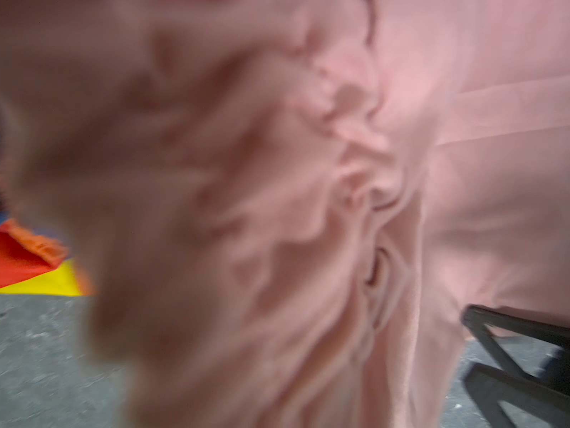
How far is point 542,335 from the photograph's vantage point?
181 mm

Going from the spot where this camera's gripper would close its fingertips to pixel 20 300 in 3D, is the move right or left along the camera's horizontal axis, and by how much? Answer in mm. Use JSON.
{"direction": "left", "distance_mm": 238}

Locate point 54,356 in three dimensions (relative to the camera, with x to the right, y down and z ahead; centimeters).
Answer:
(-22.9, 13.2, 23.0)

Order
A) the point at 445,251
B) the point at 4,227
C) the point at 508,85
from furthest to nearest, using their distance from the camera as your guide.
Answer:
the point at 445,251
the point at 508,85
the point at 4,227

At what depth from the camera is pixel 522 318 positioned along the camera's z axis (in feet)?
0.630

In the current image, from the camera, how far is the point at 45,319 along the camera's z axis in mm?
218

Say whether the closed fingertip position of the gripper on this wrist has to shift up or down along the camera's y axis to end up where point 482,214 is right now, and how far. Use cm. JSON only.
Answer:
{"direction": "up", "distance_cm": 4.8}

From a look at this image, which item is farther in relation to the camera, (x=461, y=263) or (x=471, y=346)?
(x=471, y=346)

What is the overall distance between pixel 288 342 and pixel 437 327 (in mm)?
178

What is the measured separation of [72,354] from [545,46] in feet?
1.433

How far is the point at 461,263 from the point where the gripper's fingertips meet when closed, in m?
0.190

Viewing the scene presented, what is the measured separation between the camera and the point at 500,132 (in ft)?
0.585

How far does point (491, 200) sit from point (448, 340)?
12.2 centimetres

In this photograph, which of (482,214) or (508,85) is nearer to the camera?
(508,85)

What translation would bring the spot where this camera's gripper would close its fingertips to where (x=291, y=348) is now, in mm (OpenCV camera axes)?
(9, 11, 18)

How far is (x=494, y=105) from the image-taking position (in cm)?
16.9

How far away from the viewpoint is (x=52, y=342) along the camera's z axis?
0.225 meters

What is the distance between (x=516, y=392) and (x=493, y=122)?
0.505ft

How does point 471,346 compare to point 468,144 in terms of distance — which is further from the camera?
point 471,346

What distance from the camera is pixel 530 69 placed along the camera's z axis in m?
0.157

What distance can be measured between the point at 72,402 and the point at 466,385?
1.160 feet

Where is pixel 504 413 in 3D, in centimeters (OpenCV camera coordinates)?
(10.7, 9.1, 12.6)

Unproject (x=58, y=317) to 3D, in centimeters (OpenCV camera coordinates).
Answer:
(-21.3, 9.1, 21.7)

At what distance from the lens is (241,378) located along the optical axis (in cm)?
10.0

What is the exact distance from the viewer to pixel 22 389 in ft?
0.792

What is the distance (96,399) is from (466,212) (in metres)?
0.390

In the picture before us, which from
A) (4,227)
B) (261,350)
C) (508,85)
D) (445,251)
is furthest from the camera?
(445,251)
